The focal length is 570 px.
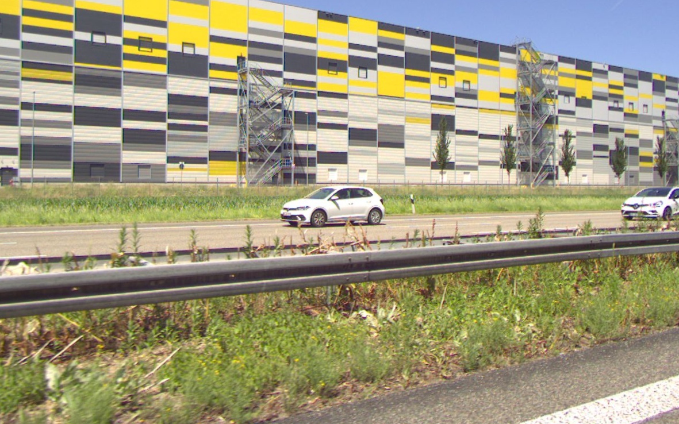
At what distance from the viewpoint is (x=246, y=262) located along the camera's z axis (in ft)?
16.3

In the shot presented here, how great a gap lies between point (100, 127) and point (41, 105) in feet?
25.5

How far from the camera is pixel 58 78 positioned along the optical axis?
68.3 metres

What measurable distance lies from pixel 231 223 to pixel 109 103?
6050 centimetres

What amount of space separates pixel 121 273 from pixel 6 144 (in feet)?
239

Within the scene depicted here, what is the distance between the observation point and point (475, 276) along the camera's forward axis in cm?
823

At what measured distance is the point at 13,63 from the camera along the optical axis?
64.9 metres

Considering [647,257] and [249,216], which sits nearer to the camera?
[647,257]

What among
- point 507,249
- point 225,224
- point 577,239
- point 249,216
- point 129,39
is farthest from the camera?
point 129,39

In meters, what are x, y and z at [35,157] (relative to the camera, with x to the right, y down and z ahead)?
(-38.45, -6.47, 67.34)

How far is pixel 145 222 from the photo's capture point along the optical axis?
20.0 metres

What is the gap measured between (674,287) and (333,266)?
448cm

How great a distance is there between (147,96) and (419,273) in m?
76.0

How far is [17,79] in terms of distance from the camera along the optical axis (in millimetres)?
65363

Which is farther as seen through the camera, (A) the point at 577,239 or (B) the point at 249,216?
(B) the point at 249,216

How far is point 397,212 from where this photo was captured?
73.3ft

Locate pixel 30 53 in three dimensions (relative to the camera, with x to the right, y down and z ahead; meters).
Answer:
(-38.97, -19.14, 66.12)

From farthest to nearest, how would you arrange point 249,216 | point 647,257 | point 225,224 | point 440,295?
point 249,216 > point 225,224 > point 647,257 > point 440,295

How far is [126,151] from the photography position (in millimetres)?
74035

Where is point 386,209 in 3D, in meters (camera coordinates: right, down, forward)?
(1.70, -0.11, 22.01)

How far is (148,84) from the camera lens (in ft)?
247

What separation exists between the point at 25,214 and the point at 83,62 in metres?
55.6

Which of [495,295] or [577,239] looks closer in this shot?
[495,295]
